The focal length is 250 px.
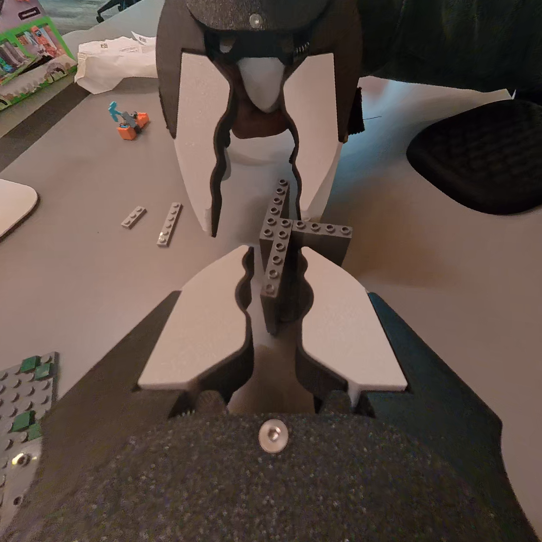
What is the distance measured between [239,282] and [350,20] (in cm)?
13.5

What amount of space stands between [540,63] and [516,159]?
0.07m

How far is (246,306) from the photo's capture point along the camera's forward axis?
0.353ft

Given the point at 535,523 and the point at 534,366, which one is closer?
the point at 535,523

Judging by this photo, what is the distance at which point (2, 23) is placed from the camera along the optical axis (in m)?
0.31

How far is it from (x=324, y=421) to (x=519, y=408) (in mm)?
162

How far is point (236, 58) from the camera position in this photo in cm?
13.1

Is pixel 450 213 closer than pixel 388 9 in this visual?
No

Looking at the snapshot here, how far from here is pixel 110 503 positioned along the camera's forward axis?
0.136ft

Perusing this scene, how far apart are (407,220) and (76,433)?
237 millimetres

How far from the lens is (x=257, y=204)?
0.23 metres

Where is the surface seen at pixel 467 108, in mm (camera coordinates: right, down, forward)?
(248, -204, 297)

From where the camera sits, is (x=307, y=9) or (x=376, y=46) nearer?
(x=307, y=9)

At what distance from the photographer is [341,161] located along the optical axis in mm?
255

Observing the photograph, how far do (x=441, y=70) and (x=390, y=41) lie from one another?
60mm

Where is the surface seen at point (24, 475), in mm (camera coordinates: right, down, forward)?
(-123, 102, 128)

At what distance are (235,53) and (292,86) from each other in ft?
0.12

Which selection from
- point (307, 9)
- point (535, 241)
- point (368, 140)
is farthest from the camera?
point (368, 140)

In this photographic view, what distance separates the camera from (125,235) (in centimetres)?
21.5

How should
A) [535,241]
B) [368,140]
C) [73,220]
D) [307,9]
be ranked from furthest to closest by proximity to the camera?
[368,140] > [73,220] > [535,241] > [307,9]

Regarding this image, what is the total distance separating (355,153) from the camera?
261 mm

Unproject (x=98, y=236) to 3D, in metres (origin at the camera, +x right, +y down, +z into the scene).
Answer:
(-0.148, -0.030, 0.215)

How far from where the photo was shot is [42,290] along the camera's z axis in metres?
0.19
